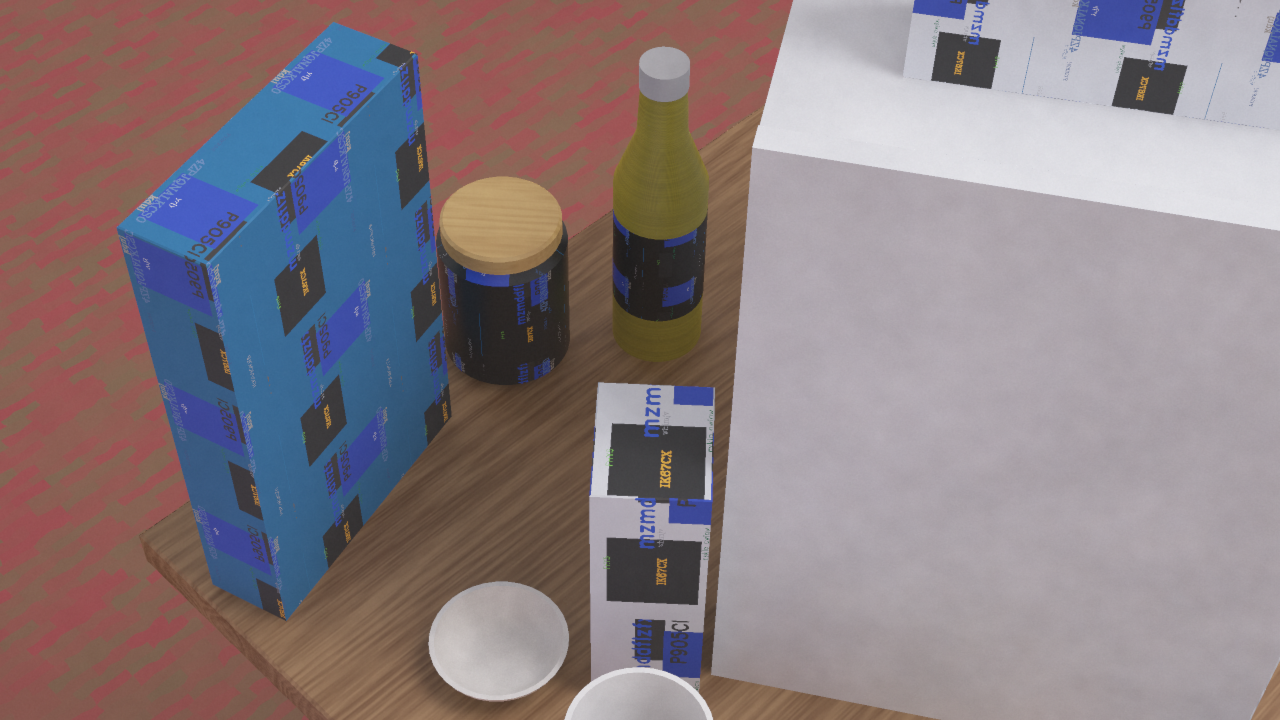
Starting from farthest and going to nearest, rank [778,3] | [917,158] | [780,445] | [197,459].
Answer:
[778,3] > [197,459] > [780,445] > [917,158]

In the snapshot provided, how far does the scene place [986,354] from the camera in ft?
2.808

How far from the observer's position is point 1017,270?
81.4cm

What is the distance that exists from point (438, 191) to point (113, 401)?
1.823 feet

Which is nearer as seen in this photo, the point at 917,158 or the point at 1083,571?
the point at 917,158

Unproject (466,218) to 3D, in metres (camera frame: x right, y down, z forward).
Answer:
(-0.108, -0.088, 1.181)

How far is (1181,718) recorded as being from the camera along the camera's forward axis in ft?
3.387

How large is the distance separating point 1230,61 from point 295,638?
0.627 meters

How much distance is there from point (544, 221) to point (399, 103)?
19.3cm

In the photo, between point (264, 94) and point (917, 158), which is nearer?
point (917, 158)

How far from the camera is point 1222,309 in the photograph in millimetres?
804

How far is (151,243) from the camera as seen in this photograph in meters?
0.908

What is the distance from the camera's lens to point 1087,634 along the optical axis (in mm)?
995

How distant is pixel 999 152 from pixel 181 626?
1.618 metres

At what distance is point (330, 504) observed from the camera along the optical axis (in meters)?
1.116

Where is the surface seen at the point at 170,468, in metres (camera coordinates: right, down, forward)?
(-0.586, 0.135, 2.360)

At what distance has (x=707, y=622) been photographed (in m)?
1.127

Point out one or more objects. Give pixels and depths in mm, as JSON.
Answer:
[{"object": "jar", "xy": [504, 280], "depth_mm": 1170}, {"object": "box", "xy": [297, 313], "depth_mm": 994}]
